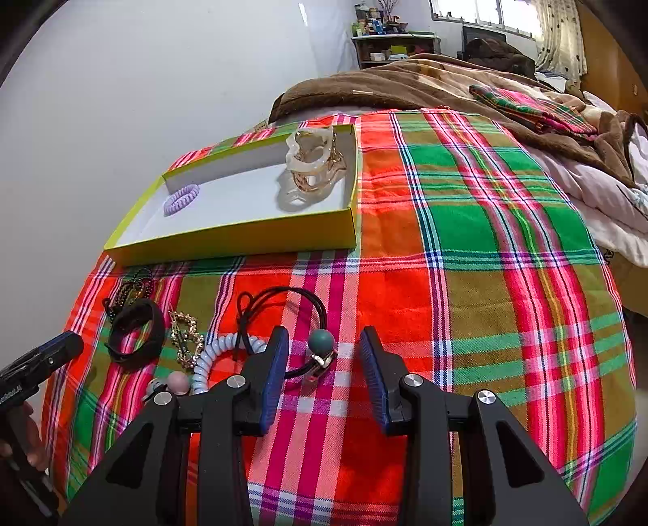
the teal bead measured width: 0.013 m
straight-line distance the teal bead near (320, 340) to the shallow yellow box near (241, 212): 0.154 m
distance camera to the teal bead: 0.117 m
